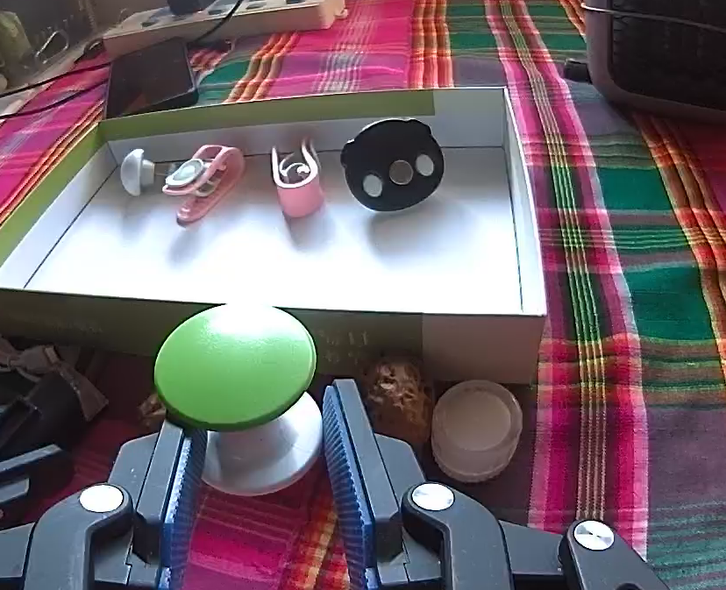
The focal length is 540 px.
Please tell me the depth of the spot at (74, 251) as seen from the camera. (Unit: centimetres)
25.6 cm
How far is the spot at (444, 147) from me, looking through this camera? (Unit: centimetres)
27.5 cm
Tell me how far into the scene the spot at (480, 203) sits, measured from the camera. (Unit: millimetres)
242 mm
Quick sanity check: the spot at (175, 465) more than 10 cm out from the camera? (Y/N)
N
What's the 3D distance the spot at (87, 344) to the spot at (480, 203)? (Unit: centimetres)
18.4 cm
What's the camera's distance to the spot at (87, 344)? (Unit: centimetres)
20.4 cm
